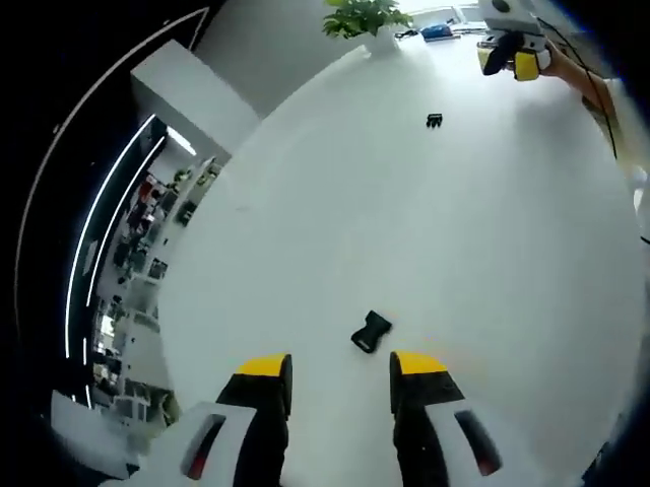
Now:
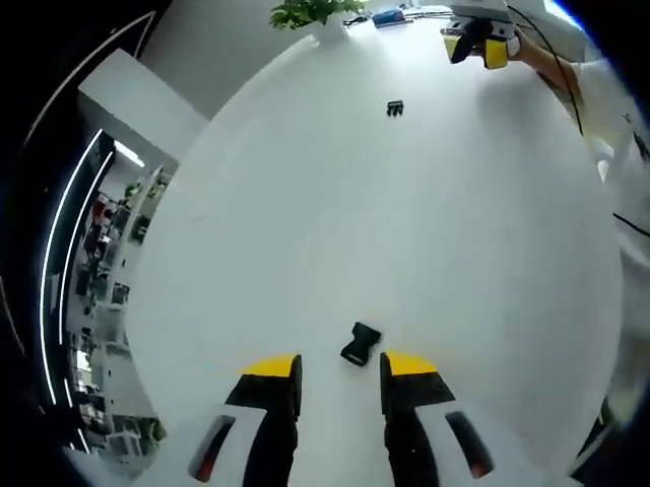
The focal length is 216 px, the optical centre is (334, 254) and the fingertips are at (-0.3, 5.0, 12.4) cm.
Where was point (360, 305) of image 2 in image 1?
[378, 295]
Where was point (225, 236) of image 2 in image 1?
[266, 226]
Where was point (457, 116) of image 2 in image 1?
[494, 130]
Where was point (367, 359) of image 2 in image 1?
[375, 347]
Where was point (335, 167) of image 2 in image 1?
[374, 171]
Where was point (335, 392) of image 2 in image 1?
[340, 375]
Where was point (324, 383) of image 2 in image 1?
[331, 365]
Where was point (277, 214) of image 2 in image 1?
[316, 209]
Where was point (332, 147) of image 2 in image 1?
[374, 152]
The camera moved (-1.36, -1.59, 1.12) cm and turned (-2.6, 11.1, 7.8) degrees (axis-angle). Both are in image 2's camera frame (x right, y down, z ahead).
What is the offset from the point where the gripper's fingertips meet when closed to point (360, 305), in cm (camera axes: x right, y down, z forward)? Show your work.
In image 1: (378, 295)
Lens distortion: small
Corrected for the turn = (378, 295) rotated by (2.6, -11.1, -7.8) degrees = (340, 281)
Shift in y = 281 - 305 = -24 px
Pixels from centre = 281 - 254 = 27 px
Depth = (focal length * move down - pixels from centre * move ahead) / shift = (216 * (-1.59) - 27 * 1.12) / (-24) = (-343.44 - 30.24) / (-24) = -373.68 / (-24) = 15.6 cm
Right of the camera = (x - centre x) * depth / focal length = (360 - 334) * 15.6 / 216 = 1.9 cm
Down from the camera = (y - centre y) * depth / focal length = (305 - 254) * 15.6 / 216 = 3.7 cm
Offset = (right, down, depth) - fingertips = (1.9, 3.7, 15.6) - (-0.3, 5.0, 12.4) = (2.2, -1.3, 3.2) cm
Between the fingers? no
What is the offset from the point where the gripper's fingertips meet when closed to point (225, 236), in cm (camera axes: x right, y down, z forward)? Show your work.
In image 1: (266, 226)
Lens distortion: too large to triangulate
Depth ≈ 27.6 cm
Right of the camera ≈ -15.3 cm
Down from the camera ≈ -2.5 cm
Offset = (right, down, depth) - fingertips = (-15.3, -2.5, 27.6) - (-0.3, 5.0, 12.4) = (-15.0, -7.5, 15.2) cm
Between the fingers? no
